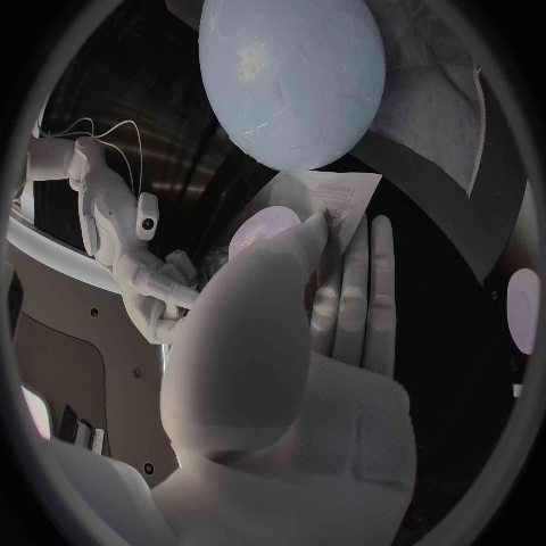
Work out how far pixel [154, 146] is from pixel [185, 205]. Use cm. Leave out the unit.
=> 46.6
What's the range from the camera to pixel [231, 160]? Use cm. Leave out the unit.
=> 108.7
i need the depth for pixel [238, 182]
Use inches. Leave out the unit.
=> 42.7
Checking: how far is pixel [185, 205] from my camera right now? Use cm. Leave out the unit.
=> 112.2
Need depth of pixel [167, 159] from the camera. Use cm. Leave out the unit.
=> 86.0
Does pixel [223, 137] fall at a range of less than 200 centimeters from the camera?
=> yep
